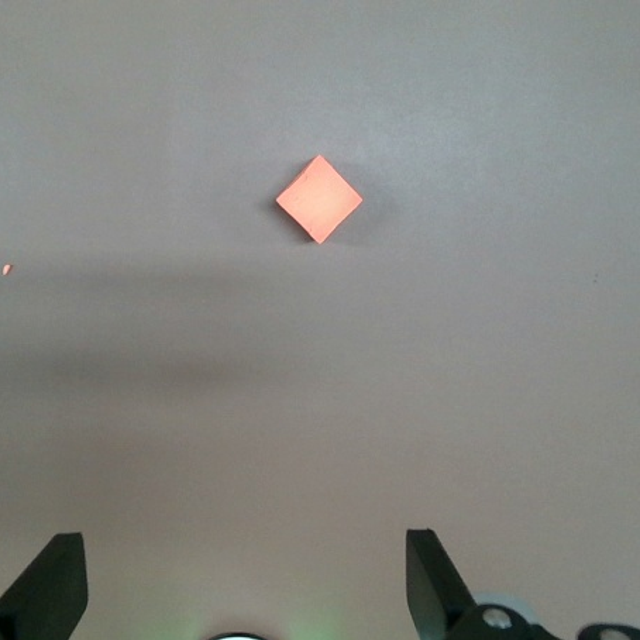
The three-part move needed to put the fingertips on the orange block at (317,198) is 1.9 in right, 6.0 in up and 14.9 in forward.
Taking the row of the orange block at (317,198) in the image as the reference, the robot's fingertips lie below it.
